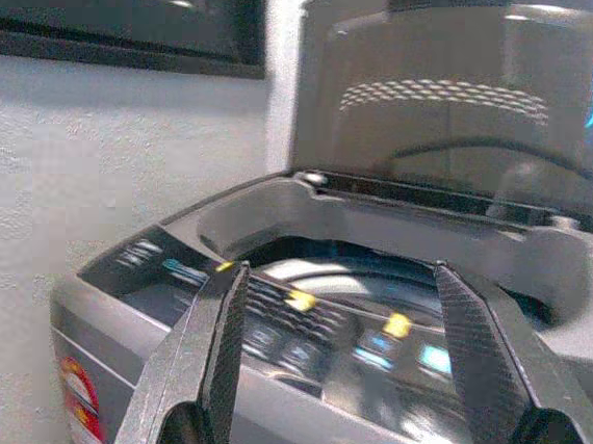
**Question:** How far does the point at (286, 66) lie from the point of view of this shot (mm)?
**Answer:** roughly 843mm

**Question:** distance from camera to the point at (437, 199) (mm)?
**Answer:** roughly 583mm

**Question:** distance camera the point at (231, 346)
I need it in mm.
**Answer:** roughly 85mm

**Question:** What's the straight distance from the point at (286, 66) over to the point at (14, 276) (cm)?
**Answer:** roughly 60.1cm

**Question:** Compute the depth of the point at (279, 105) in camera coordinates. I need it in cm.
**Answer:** roughly 83.8cm

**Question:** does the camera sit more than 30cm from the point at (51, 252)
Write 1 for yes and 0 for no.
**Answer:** 1

